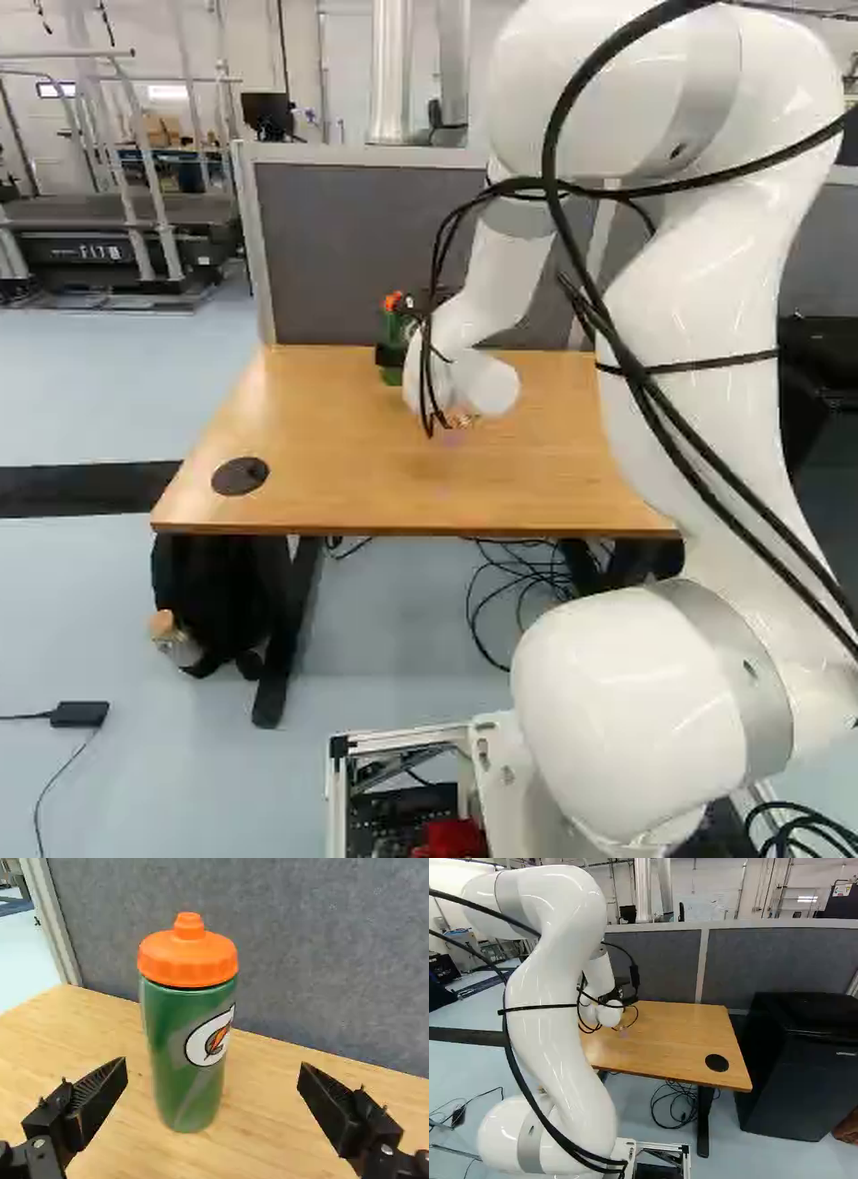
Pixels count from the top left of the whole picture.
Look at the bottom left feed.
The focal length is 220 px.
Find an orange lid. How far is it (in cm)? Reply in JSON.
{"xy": [187, 960], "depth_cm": 13.3}
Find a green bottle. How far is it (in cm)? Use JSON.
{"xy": [185, 1028], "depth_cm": 15.5}
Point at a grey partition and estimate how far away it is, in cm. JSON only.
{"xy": [323, 922], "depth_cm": 28.8}
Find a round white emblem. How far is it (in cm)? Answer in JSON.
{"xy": [209, 1035], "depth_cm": 16.4}
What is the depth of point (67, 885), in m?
0.370
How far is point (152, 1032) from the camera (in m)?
0.167
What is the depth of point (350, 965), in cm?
30.6
